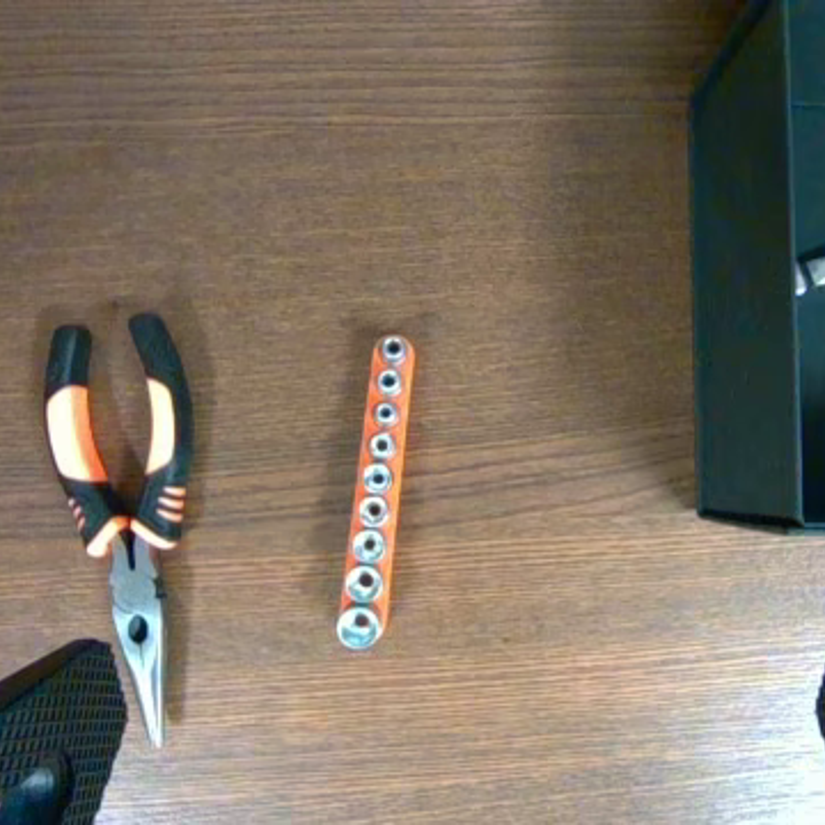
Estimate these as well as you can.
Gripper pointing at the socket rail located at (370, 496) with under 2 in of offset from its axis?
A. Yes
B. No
B
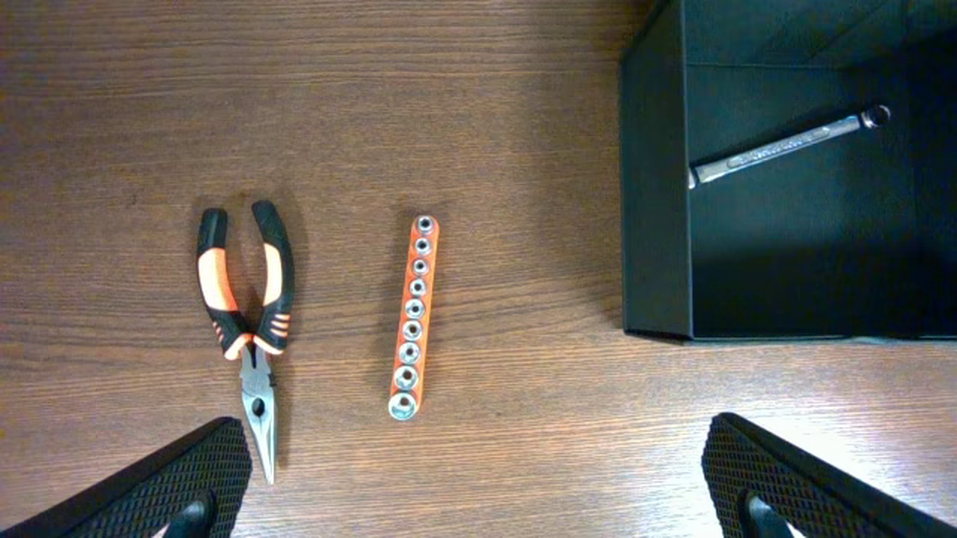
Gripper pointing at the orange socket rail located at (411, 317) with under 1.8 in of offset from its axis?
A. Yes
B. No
B
